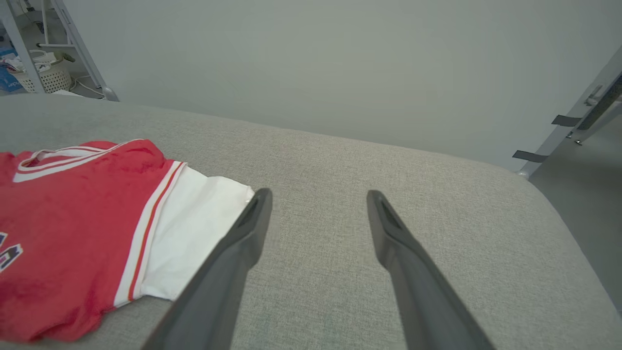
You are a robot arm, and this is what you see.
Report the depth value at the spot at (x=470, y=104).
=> 46.7cm
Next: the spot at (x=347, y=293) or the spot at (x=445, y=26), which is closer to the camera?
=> the spot at (x=347, y=293)
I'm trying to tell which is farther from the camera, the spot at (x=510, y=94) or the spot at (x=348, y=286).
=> the spot at (x=510, y=94)
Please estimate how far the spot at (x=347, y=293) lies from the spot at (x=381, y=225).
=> 14.2cm
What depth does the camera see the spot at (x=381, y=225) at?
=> 8.8cm
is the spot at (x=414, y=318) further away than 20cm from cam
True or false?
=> false
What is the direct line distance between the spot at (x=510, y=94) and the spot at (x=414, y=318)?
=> 54.2cm
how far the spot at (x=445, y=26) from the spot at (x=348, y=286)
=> 43.9cm
